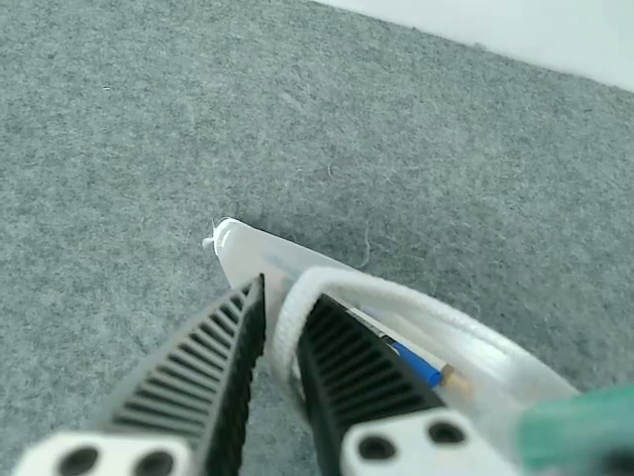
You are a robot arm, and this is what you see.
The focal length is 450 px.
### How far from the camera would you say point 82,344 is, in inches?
10.6

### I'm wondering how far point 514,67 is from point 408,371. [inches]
15.8

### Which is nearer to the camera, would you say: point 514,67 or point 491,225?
point 491,225

